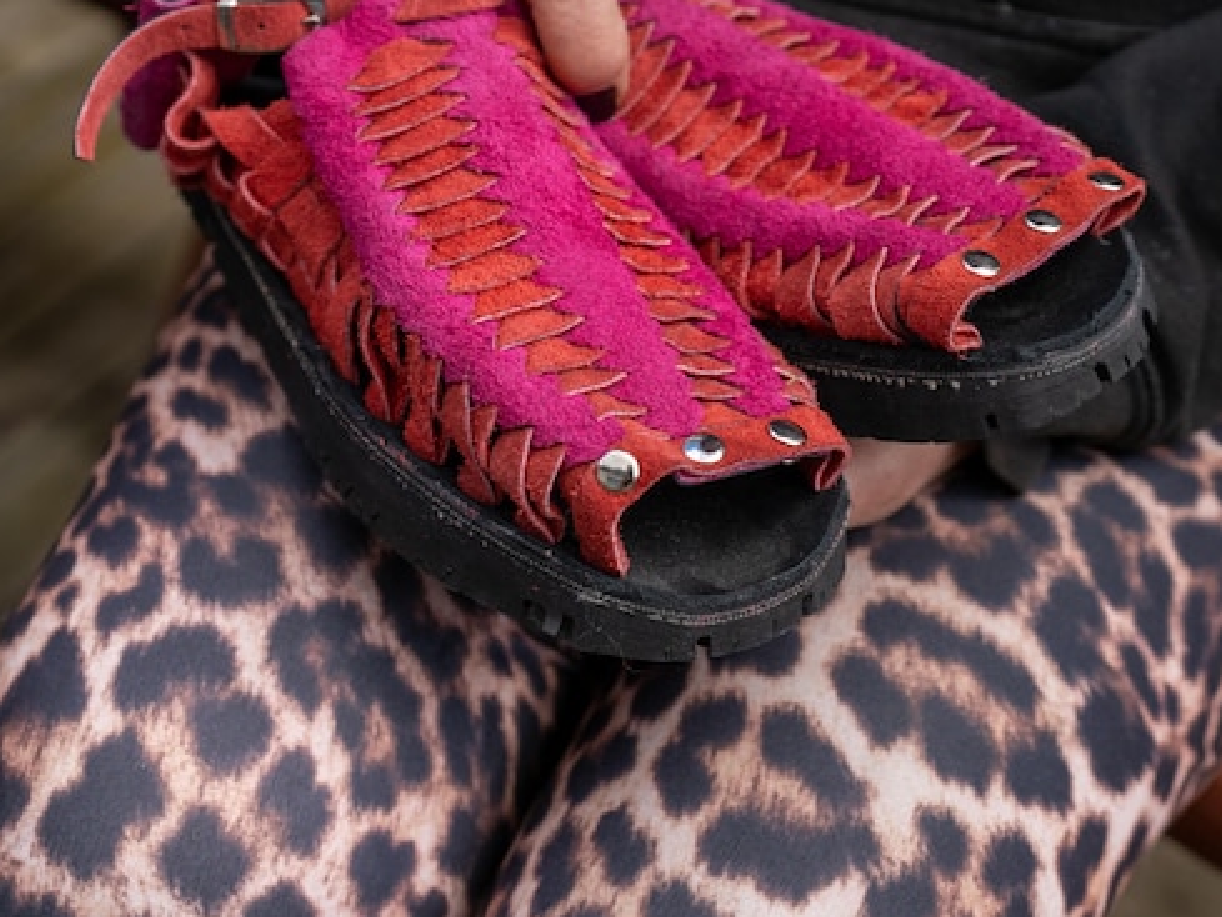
Going straight from the leather buckle strap at (203, 33) to the black rubber sole at (521, 573) covers 19.9 cm.
The estimated depth of the leather buckle strap at (203, 33) from the camera is 59.8 cm.
